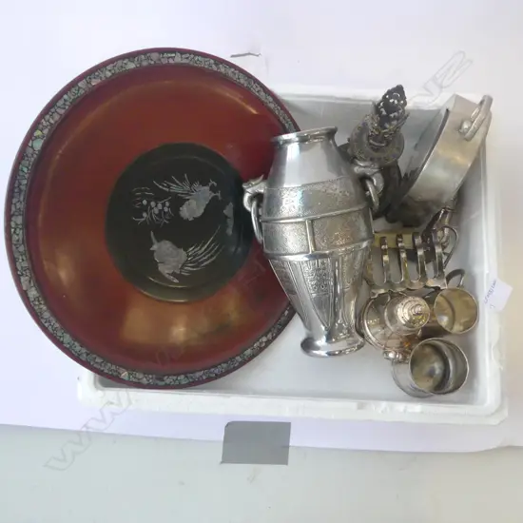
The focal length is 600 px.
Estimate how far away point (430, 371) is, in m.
0.636
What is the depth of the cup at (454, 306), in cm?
67.7
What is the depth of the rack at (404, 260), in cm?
68.9
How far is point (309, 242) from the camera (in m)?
0.616
